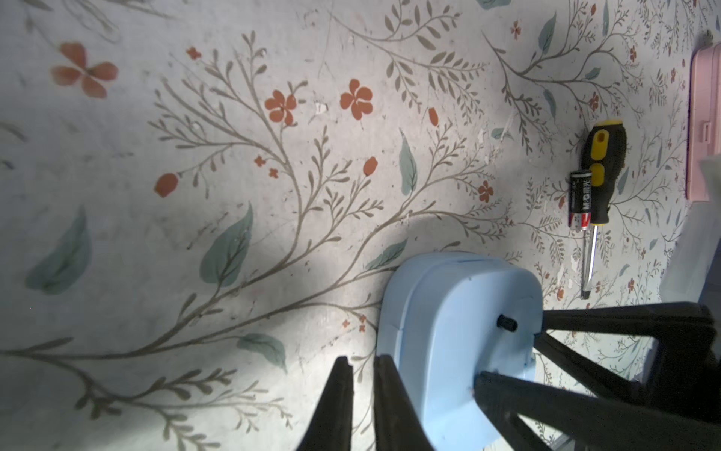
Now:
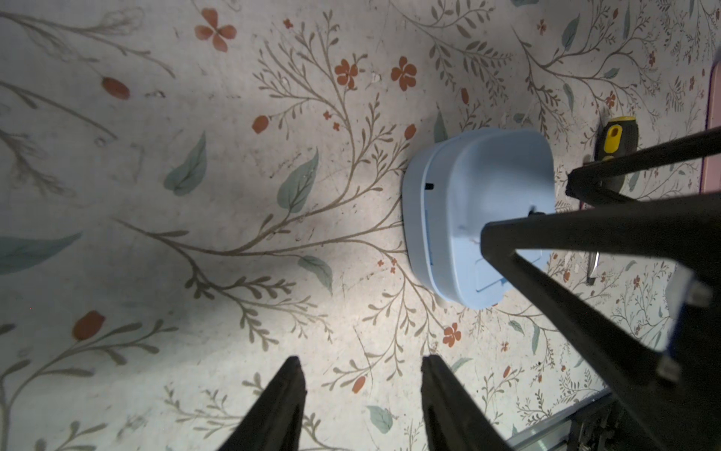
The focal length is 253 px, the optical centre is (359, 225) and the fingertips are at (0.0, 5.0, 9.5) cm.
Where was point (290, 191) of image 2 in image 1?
[217, 261]
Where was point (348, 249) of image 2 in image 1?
[303, 315]
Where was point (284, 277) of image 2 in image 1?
[220, 366]
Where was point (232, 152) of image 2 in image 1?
[128, 226]
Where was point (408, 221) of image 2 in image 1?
[376, 269]
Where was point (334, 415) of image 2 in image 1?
out of view
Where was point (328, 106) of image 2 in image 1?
[260, 150]
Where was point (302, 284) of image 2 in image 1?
[245, 369]
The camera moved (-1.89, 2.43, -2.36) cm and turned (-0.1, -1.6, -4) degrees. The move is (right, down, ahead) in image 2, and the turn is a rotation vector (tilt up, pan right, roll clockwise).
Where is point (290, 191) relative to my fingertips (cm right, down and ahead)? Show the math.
In image 1: (217, 261)
Lens distortion: small
Without the rotation = (217, 261) rotated by (0.1, 1.6, 4) degrees = (224, 250)
Disparity in x = 224 - 290 = -66 px
Pixels from centre = 224 - 359 = -135 px
Depth = (focal length * move right - pixels from centre * move ahead) / disparity = (253 * (-1.89) - (-135) * (-2.36)) / (-66) = (-478.17 - 318.6) / (-66) = -796.77 / (-66) = 12.1 cm
Right of the camera = (x - centre x) * depth / focal length = (290 - 359) * 12.1 / 253 = -3.3 cm
Down from the camera = (y - centre y) * depth / focal length = (191 - 225) * 12.1 / 253 = -1.6 cm
From the fingertips = (right, down, depth) - fingertips = (-3.3, -1.6, 12.1) - (0.0, 5.0, 9.5) = (-3.3, -6.6, 2.6) cm
Would the fingertips close on that exact spot? no
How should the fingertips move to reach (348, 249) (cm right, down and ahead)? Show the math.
In image 1: (303, 315)
Lens distortion: small
Without the rotation = (303, 315) rotated by (0.1, 1.6, 4) degrees = (304, 310)
Disparity in y = 310 - 249 = 61 px
Pixels from centre = 310 - 225 = 85 px
Depth = (focal length * move down - pixels from centre * move ahead) / disparity = (253 * 2.43 - 85 * (-2.36)) / 61 = (614.79 - (-200.6)) / 61 = 815.39 / 61 = 13.4 cm
Right of the camera = (x - centre x) * depth / focal length = (348 - 359) * 13.4 / 253 = -0.6 cm
Down from the camera = (y - centre y) * depth / focal length = (249 - 225) * 13.4 / 253 = 1.3 cm
From the fingertips = (right, down, depth) - fingertips = (-0.6, 1.3, 13.4) - (0.0, 5.0, 9.5) = (-0.6, -3.7, 3.9) cm
Would the fingertips close on that exact spot? no
